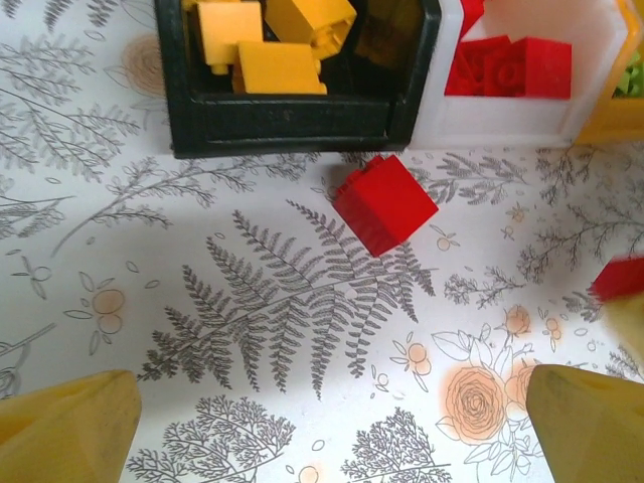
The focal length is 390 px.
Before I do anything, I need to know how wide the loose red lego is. About 42 millimeters
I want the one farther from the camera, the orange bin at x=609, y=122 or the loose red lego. The orange bin
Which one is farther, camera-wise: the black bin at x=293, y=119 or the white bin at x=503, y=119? The white bin
